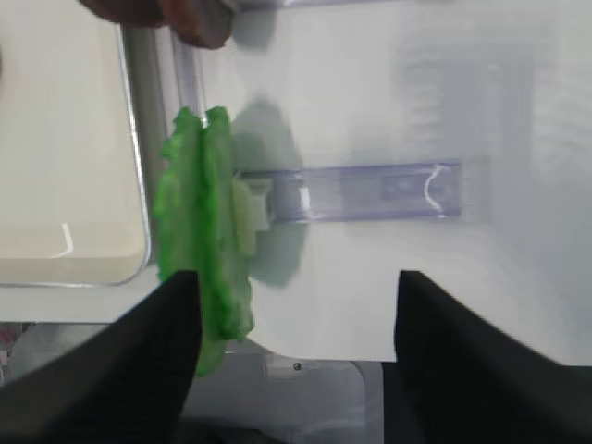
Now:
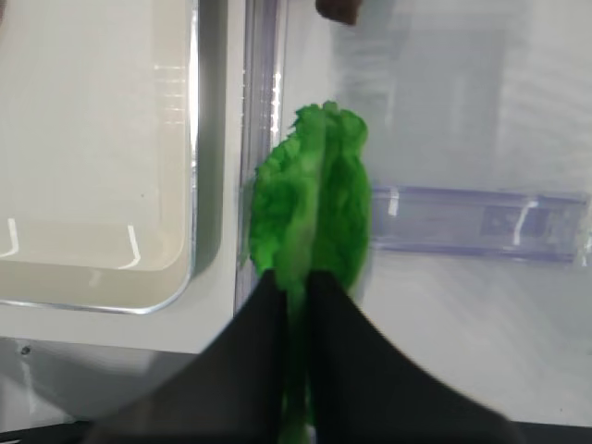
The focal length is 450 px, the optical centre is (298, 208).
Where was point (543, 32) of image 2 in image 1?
[394, 32]
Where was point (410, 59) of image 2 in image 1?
[296, 68]
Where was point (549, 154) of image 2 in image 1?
[422, 127]
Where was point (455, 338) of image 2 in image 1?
[379, 293]
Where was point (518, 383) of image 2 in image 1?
hidden
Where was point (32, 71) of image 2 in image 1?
[25, 117]
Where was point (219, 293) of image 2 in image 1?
hidden
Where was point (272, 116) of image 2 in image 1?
hidden
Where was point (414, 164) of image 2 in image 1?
[316, 149]
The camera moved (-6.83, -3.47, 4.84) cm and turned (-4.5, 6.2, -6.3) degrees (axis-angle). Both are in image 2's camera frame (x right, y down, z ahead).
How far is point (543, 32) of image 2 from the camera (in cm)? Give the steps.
In image 1: (394, 32)
Lens distortion: small
Corrected for the turn = (394, 32) rotated by (4.5, -6.2, 6.3) degrees = (367, 3)
Disparity in x = 367 - 543 = -176 px
Pixels from centre = 367 - 298 = 69 px
Depth = (focal length · move right - pixels from centre · move ahead) / disparity = (450 · (-6.83) - 69 · 4.84) / (-176) = (-3073.5 - 333.96) / (-176) = -3407.46 / (-176) = 19.4 cm
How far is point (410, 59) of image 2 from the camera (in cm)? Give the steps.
In image 1: (296, 68)
Lens distortion: small
Corrected for the turn = (296, 68) rotated by (4.5, -6.2, 6.3) degrees = (264, 25)
Disparity in x = 264 - 410 = -146 px
Pixels from centre = 264 - 298 = -34 px
Depth = (focal length · move right - pixels from centre · move ahead) / disparity = (450 · (-6.83) - (-34) · 4.84) / (-146) = (-3073.5 - (-164.56)) / (-146) = -2908.94 / (-146) = 19.9 cm
